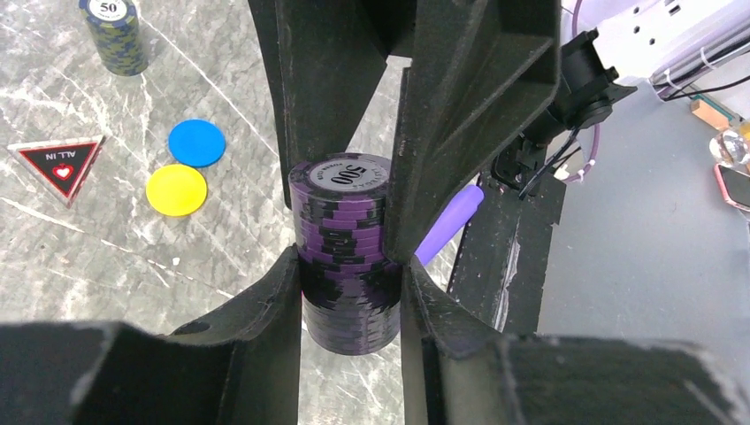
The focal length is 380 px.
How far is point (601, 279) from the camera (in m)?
0.491
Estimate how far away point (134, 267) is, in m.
0.321
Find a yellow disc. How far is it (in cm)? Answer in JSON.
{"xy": [175, 186], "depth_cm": 34.7}
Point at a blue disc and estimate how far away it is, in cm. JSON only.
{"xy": [196, 137], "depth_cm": 36.8}
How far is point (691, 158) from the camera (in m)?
0.648
